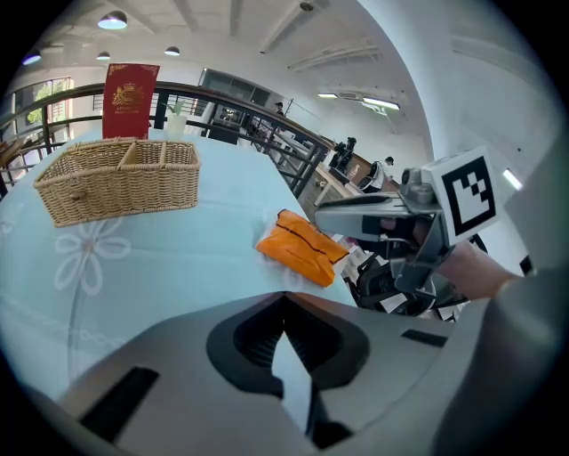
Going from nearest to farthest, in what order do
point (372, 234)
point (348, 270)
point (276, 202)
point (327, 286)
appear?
1. point (372, 234)
2. point (327, 286)
3. point (276, 202)
4. point (348, 270)

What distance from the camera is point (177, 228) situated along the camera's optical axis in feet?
0.622

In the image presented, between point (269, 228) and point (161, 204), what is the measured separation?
201mm

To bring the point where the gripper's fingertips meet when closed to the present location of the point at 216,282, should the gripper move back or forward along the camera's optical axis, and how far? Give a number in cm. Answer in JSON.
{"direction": "forward", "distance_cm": 5.7}

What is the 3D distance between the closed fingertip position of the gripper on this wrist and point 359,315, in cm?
6.1

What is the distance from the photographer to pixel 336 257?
0.237 m

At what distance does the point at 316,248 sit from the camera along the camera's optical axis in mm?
236

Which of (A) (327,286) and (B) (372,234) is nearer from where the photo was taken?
(B) (372,234)

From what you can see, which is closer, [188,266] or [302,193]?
[188,266]

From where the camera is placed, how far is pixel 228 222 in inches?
9.97

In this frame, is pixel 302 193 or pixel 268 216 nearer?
pixel 268 216

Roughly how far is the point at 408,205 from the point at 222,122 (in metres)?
6.083

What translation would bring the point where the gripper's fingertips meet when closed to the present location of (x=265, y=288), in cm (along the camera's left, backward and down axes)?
(3.8, -8.6, 4.0)

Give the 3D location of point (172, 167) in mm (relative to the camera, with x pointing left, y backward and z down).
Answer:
(169, -159, -91)

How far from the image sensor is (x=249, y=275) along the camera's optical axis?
0.199 m

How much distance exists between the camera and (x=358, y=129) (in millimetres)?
3776

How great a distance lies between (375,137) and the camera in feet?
11.174

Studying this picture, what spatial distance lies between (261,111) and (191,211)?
2.910 ft

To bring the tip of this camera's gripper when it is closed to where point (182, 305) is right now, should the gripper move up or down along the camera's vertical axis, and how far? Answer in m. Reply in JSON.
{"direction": "down", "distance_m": 0.042}

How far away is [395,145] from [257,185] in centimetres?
492.8

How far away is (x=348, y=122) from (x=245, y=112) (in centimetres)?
534.3

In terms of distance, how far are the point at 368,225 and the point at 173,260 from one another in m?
0.246

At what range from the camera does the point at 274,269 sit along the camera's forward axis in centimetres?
22.8

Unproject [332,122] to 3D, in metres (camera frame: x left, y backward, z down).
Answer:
(-1.960, -4.550, -4.354)

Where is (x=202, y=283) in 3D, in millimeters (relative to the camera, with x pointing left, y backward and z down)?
(111, -156, 76)

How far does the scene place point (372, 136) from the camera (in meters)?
3.487

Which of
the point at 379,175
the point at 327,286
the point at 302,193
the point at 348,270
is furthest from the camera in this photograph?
the point at 379,175
